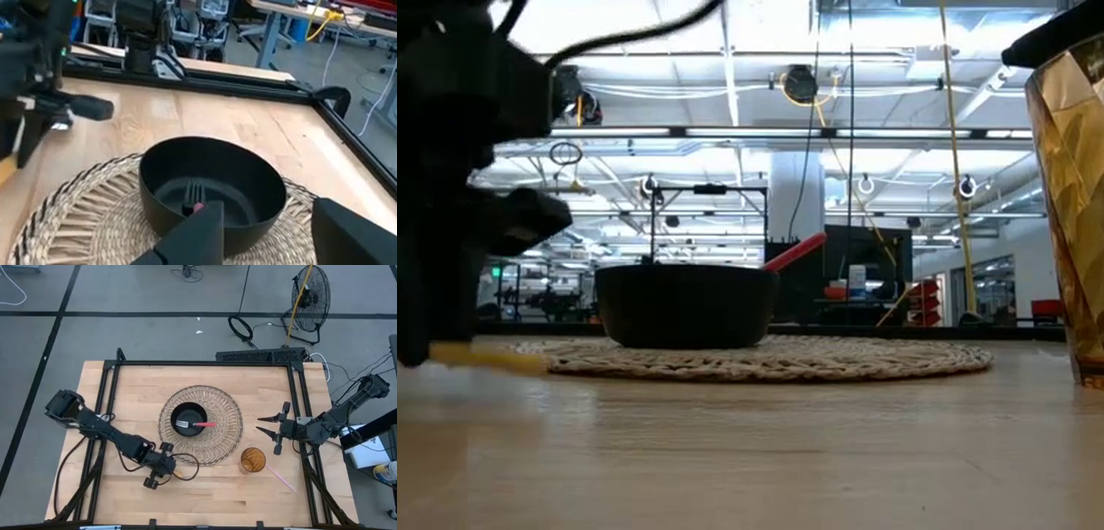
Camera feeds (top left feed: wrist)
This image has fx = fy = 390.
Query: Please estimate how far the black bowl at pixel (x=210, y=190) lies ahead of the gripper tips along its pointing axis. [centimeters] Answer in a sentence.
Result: The black bowl at pixel (x=210, y=190) lies ahead of the gripper tips, along the gripper axis, by 34.3 cm.
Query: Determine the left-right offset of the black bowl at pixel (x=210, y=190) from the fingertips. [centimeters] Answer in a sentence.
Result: The side offset from the fingertips to the black bowl at pixel (x=210, y=190) works out to 3.4 cm to the left.
